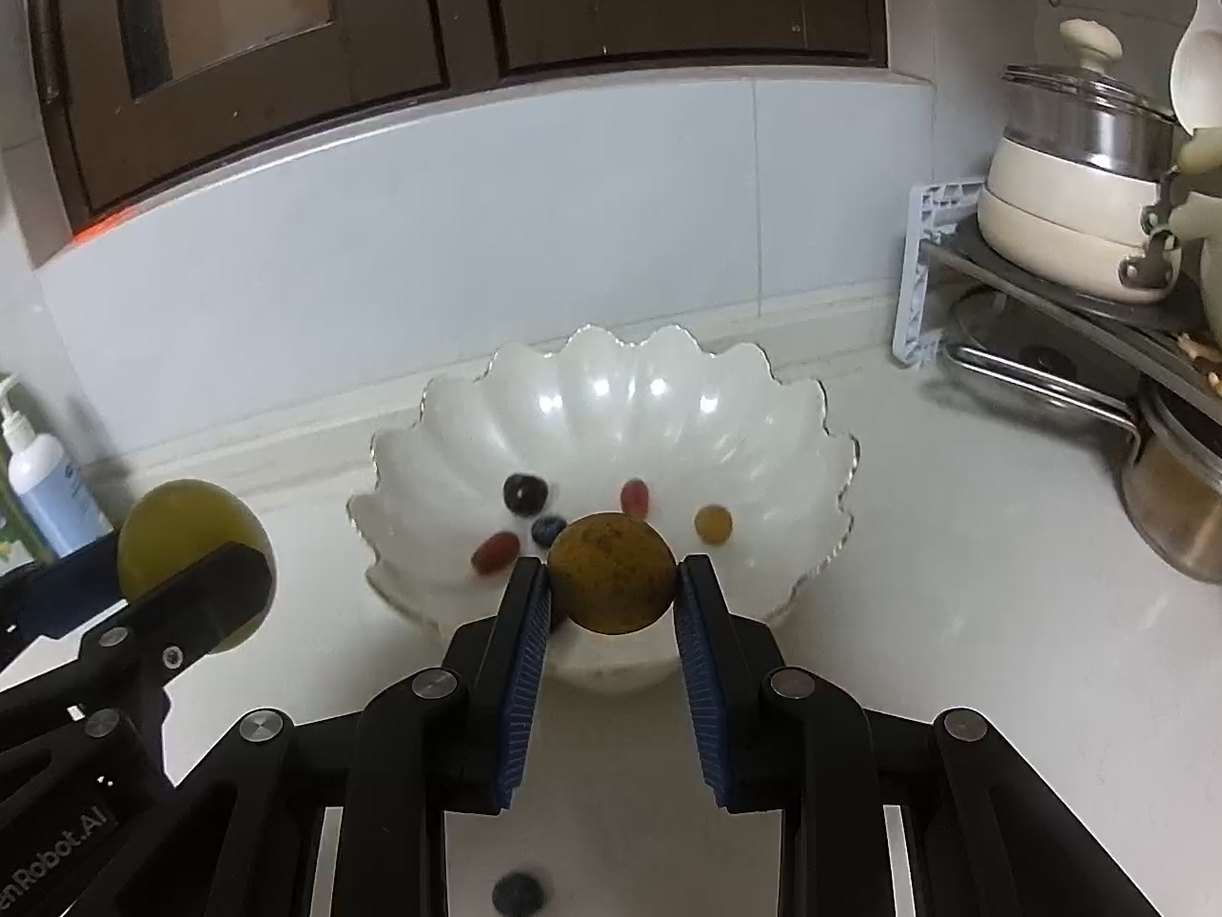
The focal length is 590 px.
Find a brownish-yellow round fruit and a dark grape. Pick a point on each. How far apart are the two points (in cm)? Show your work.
Brownish-yellow round fruit: pixel (613, 570), depth: about 11.1 cm
Dark grape: pixel (524, 491), depth: about 36.2 cm
Offset across the image: about 5.7 cm
Depth offset = 36.2 - 11.1 = 25.1 cm
Straight-line distance = sqrt(offset across the image^2 + depth offset^2) = sqrt(5.7^2 + 25.1^2) = 25.7 cm
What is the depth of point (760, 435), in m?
0.369
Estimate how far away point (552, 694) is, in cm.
27.2
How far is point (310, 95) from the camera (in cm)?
35.7
